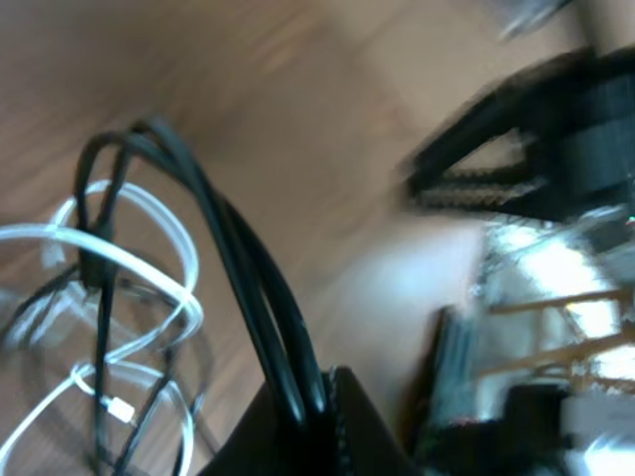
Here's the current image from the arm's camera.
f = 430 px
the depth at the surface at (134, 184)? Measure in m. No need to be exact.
0.37m.

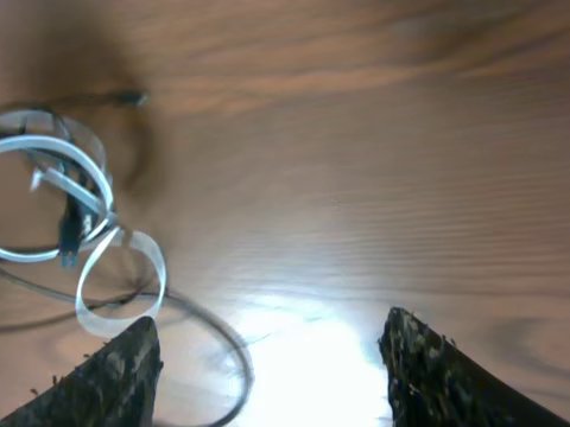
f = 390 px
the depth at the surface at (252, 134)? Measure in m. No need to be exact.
0.33m.

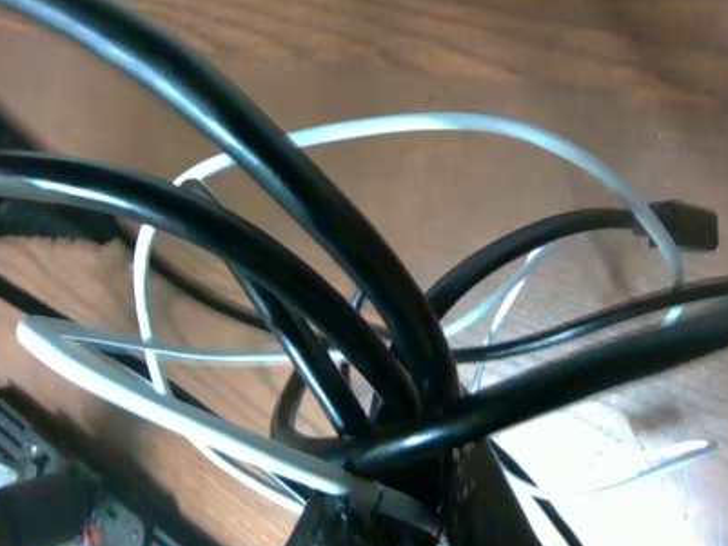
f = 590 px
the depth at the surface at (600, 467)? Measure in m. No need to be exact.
0.30m.

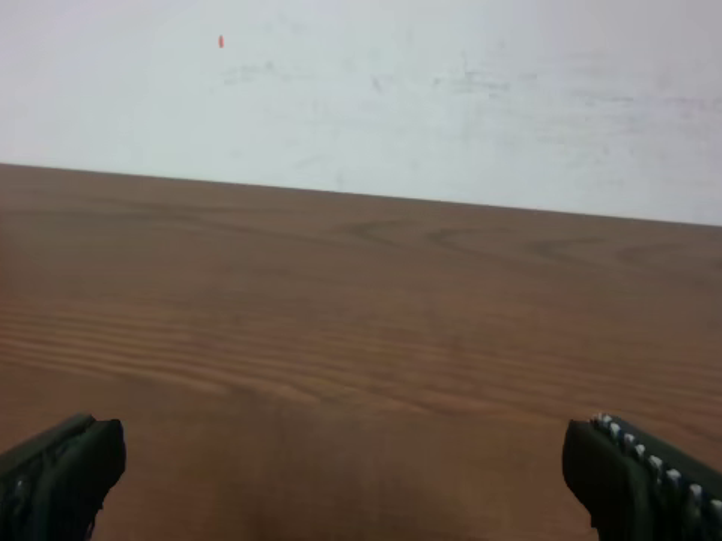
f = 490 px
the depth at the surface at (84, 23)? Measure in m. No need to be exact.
0.54m.

